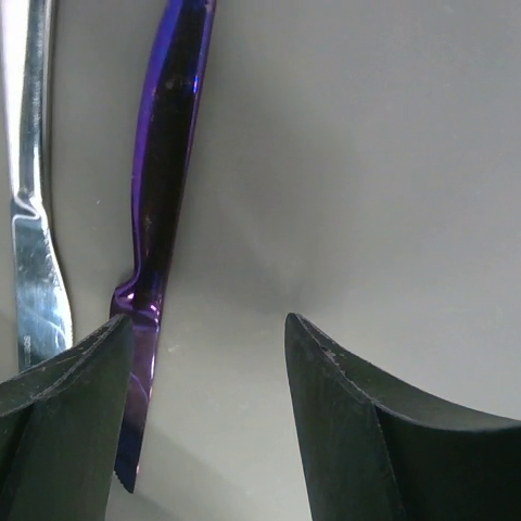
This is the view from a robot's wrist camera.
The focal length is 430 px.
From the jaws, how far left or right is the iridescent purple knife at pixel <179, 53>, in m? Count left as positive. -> +0.007
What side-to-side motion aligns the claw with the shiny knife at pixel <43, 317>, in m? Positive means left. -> +0.065
